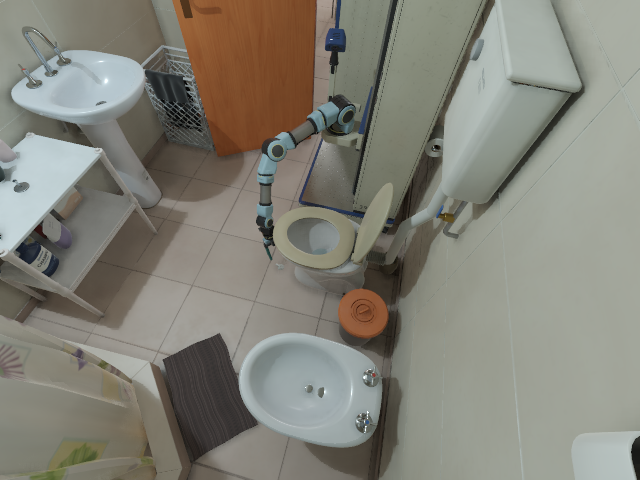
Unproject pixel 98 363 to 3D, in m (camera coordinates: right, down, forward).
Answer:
(-0.813, 0.453, 1.152)

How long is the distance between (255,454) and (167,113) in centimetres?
211.7

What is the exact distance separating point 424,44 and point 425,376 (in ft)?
3.618

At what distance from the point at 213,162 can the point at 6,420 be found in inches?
74.17

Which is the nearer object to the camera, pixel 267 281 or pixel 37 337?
pixel 37 337

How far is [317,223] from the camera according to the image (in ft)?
5.288

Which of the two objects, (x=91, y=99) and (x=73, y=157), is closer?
(x=73, y=157)

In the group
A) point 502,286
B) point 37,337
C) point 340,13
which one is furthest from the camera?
point 340,13

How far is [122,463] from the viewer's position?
969mm

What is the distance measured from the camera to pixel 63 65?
4.653 ft

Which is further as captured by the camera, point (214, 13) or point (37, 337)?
point (214, 13)

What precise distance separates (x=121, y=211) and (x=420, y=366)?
157.8cm

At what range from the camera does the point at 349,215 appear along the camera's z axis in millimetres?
1900

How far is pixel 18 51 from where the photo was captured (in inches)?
51.59

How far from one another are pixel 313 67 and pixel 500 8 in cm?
156.8

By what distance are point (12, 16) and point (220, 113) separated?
3.185 feet

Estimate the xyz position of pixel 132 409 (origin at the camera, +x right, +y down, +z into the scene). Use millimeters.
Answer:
(-707, 640, 1184)

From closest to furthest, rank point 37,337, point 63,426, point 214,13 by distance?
point 63,426, point 37,337, point 214,13

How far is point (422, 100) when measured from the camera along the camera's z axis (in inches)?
47.92

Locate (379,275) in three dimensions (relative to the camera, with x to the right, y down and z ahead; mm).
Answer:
(350, 209, 1848)

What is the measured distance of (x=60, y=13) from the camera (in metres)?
1.437

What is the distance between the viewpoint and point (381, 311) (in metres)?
1.449

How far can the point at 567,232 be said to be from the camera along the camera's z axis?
0.513 metres
